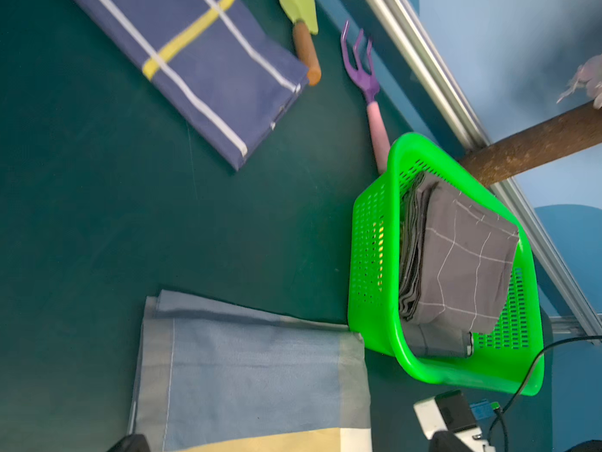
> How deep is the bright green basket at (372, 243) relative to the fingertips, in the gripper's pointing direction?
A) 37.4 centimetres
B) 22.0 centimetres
B
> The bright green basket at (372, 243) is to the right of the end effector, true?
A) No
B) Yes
B
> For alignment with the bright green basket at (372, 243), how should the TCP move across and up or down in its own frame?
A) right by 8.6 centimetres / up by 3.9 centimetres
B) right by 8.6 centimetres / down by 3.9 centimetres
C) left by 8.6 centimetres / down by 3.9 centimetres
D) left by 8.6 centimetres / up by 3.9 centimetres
B
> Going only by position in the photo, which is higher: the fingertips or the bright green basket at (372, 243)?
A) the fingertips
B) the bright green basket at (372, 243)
B
